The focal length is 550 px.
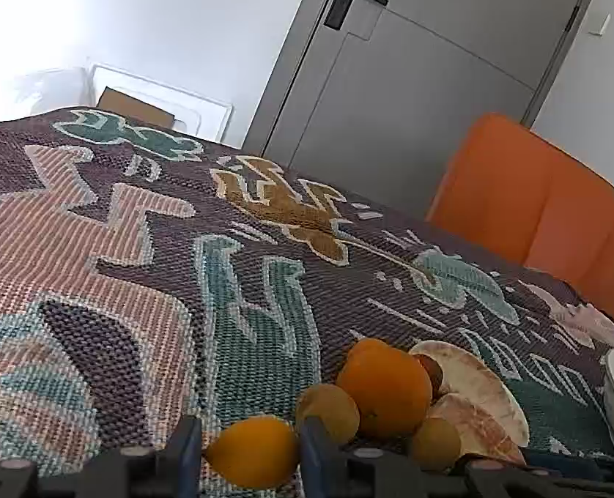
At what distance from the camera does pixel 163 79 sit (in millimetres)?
1622

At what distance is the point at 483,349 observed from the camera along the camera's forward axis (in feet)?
1.180

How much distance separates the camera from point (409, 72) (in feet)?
5.563

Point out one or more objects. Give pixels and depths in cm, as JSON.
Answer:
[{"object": "small orange-yellow kumquat", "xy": [253, 450], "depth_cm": 13.0}]

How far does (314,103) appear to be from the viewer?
1.711m

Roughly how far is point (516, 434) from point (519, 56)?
1.739 meters

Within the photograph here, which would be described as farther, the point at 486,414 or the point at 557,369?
the point at 557,369

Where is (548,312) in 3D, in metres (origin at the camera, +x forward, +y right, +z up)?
(0.495, 0.237, -0.057)

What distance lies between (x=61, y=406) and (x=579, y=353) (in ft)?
1.443

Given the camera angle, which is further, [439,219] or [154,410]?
[439,219]

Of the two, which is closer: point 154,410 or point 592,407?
point 154,410

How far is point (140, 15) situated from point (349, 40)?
0.650 meters

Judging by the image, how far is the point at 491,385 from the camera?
0.296 m

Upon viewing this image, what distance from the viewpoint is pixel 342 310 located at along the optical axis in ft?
1.071

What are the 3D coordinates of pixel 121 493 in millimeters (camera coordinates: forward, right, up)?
(81, -31, -41)

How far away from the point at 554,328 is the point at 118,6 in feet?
5.065

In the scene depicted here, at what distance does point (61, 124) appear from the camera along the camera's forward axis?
0.415 m

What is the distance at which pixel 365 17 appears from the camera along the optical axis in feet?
5.260
